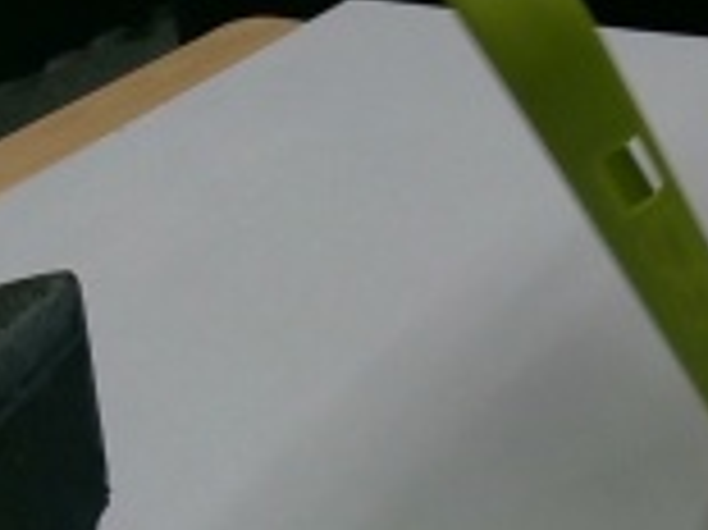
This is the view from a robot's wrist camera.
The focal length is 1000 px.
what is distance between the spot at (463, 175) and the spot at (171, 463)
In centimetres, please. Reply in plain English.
distance from the spot at (463, 175) to the spot at (171, 463) is roughly 19.1 centimetres

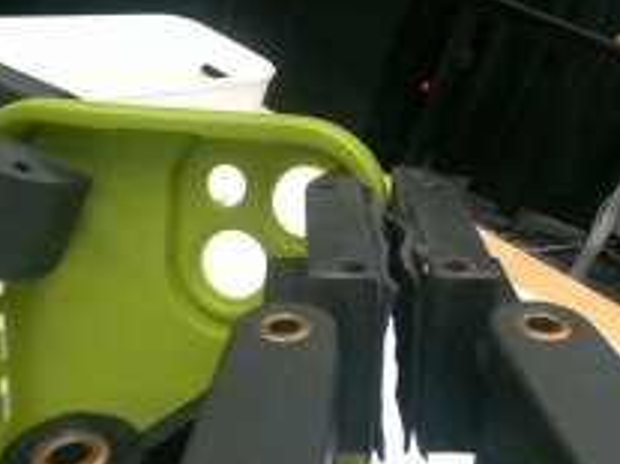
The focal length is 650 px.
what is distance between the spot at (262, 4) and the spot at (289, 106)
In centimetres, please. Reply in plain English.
distance from the spot at (262, 4) to the spot at (289, 106) is roughly 27.3 centimetres

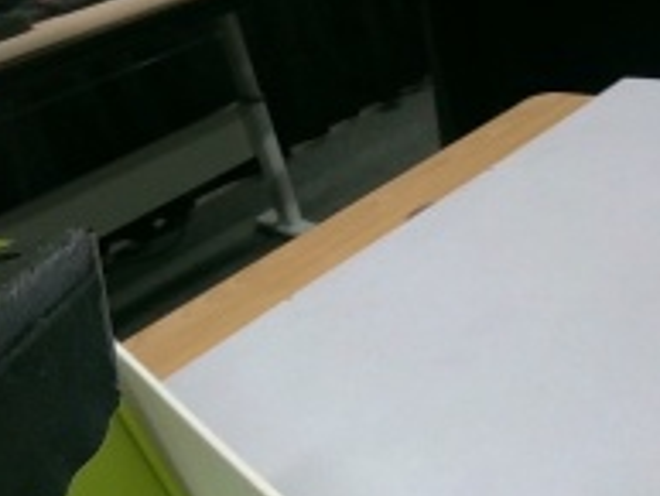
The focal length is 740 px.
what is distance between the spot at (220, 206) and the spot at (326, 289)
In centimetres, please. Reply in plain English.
distance from the spot at (220, 206) to the spot at (326, 289) is roughly 191.4 centimetres

